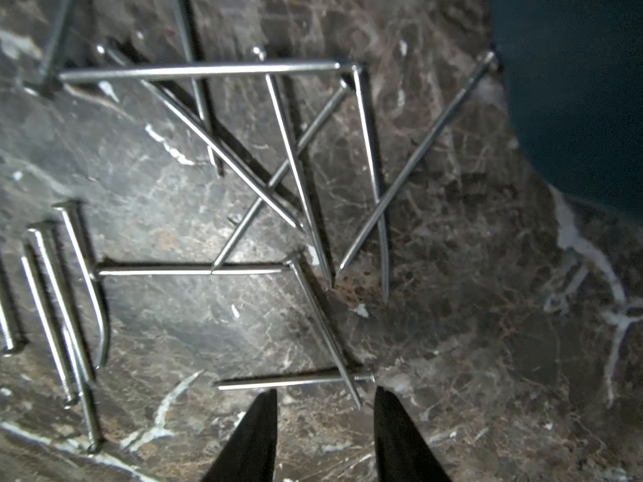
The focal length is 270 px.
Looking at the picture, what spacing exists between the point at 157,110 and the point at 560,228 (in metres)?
0.139

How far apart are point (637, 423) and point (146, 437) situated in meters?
0.241

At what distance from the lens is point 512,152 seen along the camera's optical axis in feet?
0.283

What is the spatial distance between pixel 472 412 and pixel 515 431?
2.6 centimetres

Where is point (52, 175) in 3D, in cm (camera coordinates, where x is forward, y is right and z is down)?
(9.3, -9.2, -2.1)

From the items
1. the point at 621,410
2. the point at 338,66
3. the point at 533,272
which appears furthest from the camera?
the point at 621,410

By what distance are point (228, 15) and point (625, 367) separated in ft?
0.636

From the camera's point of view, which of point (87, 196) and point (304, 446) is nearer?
point (87, 196)

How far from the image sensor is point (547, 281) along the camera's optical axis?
0.101m

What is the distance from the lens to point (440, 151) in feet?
0.284

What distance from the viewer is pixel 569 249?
97mm

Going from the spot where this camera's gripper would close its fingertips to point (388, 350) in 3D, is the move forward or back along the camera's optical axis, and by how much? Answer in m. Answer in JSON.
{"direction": "forward", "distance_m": 0.020}

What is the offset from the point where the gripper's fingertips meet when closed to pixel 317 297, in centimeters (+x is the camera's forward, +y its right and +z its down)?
(1.3, -0.3, -3.2)

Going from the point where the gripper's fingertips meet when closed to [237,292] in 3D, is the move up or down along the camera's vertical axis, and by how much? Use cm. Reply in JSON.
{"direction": "up", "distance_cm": 3.4}

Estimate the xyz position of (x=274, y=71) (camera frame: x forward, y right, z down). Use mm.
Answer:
(76, -13, -44)

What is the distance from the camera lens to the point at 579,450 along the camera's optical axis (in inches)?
5.19

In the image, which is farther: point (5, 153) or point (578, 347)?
point (578, 347)

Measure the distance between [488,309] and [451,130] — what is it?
67mm

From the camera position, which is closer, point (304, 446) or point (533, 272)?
point (533, 272)

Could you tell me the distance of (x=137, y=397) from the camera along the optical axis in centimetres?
12.8

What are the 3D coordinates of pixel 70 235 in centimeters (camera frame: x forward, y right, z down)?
(9.8, -9.1, -0.2)

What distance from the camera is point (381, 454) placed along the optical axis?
83 millimetres

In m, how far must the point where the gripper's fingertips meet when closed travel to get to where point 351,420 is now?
0.047

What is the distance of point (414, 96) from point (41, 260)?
0.145 m

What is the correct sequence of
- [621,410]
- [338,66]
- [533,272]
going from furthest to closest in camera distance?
[621,410]
[533,272]
[338,66]

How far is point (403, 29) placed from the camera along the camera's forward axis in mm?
76

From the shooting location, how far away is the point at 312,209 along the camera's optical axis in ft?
0.309
